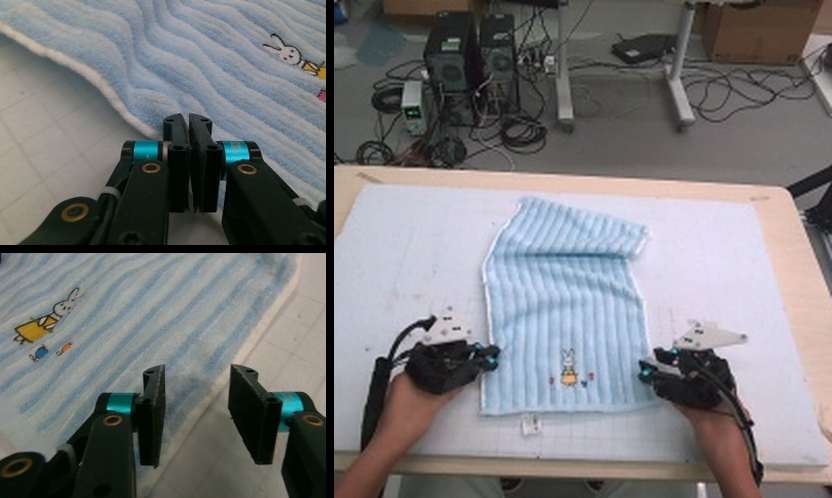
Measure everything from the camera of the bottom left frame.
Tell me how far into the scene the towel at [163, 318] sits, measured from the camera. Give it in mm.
148 millimeters.

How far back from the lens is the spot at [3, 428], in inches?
4.9 inches.

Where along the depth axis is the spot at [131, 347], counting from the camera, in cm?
13.8 centimeters.

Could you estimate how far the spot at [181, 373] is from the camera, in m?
0.124 meters.

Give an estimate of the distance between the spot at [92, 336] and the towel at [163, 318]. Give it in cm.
4.8 centimeters.

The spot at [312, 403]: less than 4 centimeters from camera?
Nope.

